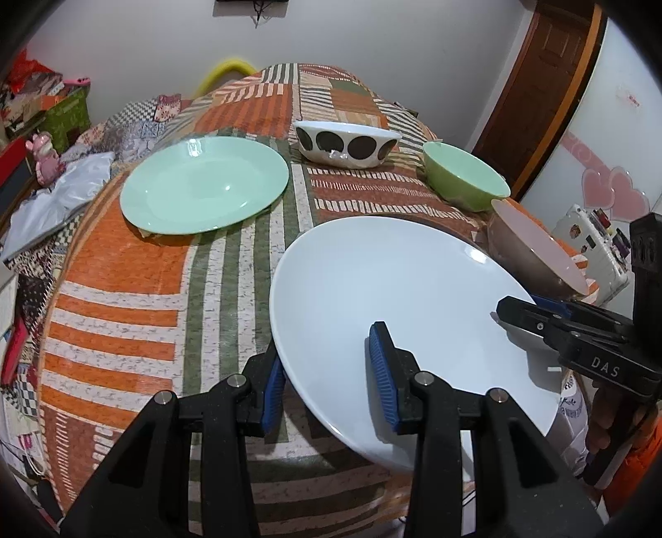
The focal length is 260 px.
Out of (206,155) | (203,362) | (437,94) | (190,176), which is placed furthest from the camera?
(437,94)

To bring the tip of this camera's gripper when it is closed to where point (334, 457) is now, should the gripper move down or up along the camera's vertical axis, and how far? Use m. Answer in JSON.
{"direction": "down", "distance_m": 0.062}

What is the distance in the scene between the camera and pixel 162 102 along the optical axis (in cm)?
65.3

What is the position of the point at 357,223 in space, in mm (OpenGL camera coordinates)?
(18, 31, -179)

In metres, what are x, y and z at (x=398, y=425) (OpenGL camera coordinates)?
(0.020, -0.046, -0.062)

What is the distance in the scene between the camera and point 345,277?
151 millimetres

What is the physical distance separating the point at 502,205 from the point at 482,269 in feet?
0.427

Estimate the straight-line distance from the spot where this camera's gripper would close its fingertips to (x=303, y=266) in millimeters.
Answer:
39

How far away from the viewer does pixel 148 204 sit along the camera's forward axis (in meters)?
0.196

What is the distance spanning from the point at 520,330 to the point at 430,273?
0.290 feet

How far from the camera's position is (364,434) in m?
0.075

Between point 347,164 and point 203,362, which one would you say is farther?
point 347,164

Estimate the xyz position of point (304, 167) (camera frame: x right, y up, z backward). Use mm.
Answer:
(-31, 116, -279)

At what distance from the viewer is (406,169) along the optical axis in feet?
1.084

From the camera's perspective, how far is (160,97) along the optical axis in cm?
64.6

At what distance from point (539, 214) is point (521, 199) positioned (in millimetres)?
158

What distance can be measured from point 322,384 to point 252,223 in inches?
6.08

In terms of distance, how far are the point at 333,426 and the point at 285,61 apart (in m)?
1.695

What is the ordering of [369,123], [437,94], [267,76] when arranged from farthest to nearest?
1. [437,94]
2. [267,76]
3. [369,123]

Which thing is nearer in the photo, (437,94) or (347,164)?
(347,164)

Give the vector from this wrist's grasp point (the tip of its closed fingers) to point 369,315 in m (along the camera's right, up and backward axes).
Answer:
(0.021, 0.008, -0.010)

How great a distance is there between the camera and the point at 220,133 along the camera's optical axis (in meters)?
0.323

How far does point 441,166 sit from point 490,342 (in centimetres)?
22.3

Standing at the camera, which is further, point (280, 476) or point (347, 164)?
point (347, 164)

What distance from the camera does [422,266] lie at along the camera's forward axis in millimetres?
176

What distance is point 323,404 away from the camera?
0.267 feet

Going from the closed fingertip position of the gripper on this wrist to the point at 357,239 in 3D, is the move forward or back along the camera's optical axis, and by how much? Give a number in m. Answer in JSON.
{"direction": "forward", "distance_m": 0.041}
